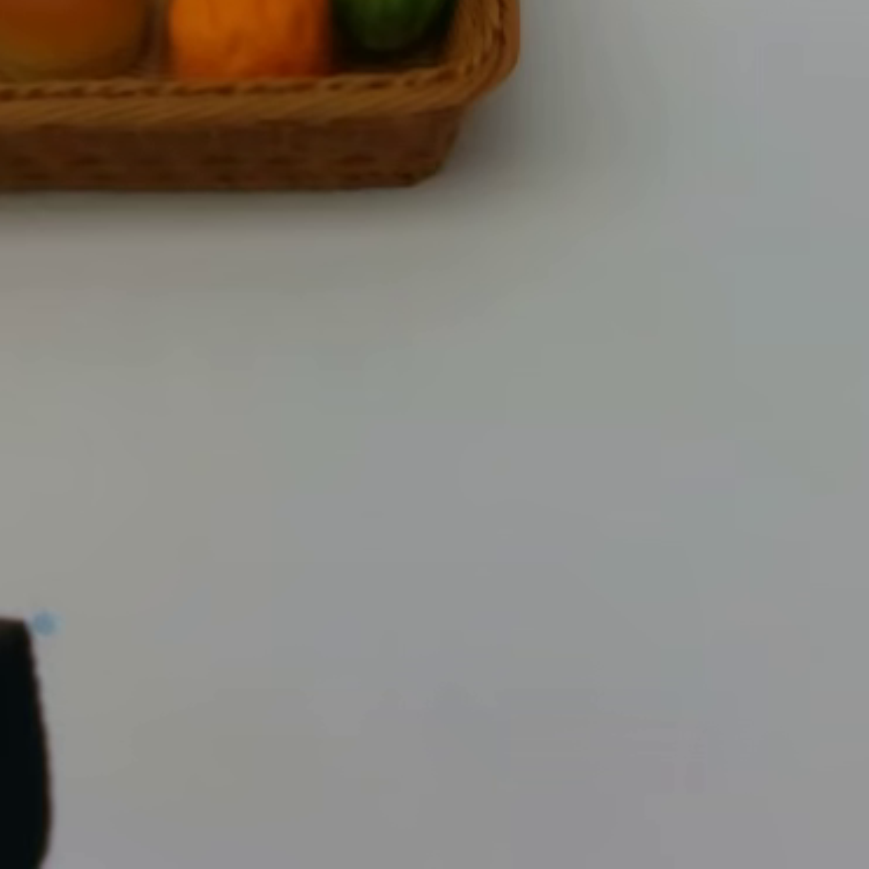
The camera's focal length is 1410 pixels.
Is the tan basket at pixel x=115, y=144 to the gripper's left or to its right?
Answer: left
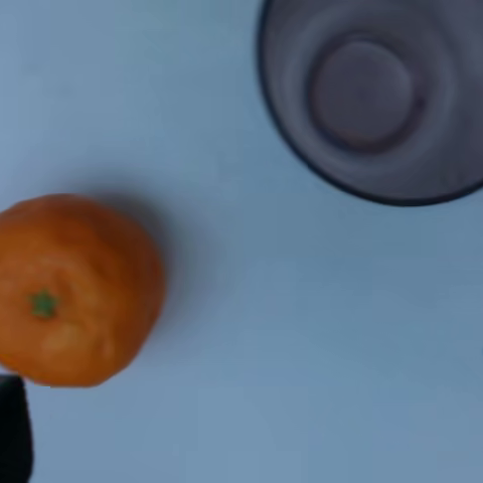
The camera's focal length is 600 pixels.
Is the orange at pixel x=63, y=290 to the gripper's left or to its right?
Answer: left
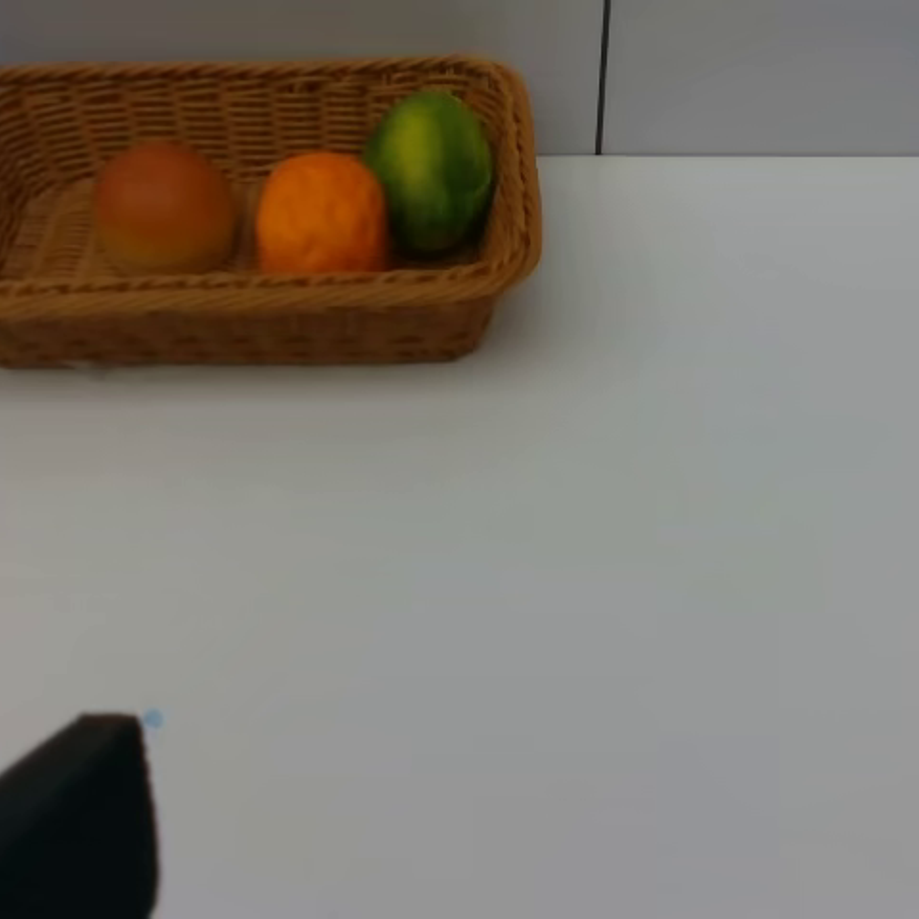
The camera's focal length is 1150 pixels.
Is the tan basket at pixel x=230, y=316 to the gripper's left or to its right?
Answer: left
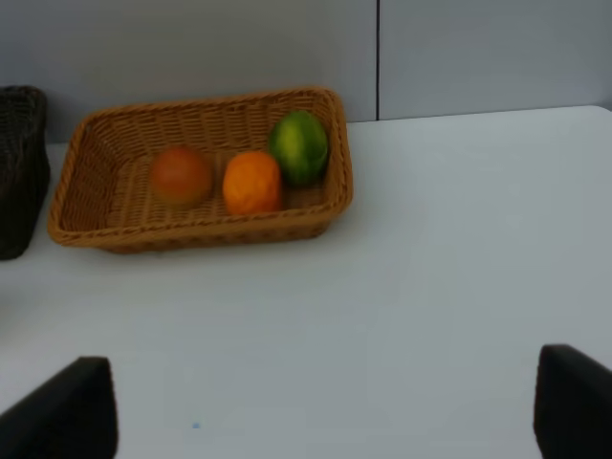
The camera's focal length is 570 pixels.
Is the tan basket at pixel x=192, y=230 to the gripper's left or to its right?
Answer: left
